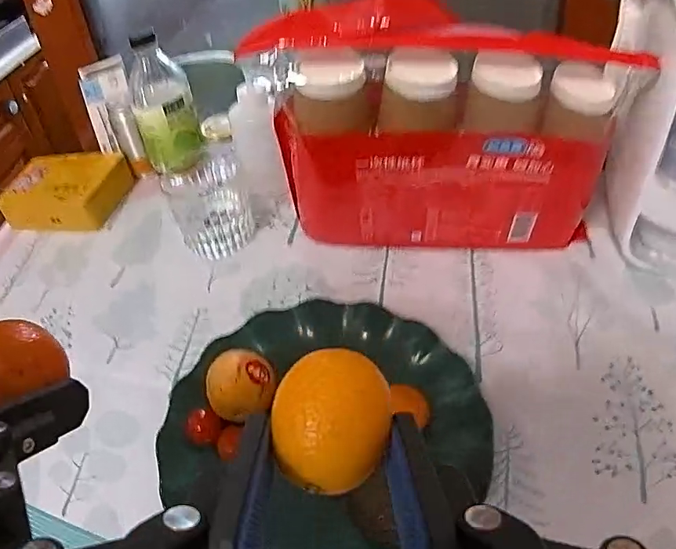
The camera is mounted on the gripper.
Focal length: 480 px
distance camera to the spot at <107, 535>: 294 millimeters.
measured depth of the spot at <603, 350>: 370 millimeters.
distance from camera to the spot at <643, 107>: 342 millimeters.
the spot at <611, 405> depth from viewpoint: 335 millimeters.
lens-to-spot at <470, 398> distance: 333 millimeters.
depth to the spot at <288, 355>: 381 millimeters.
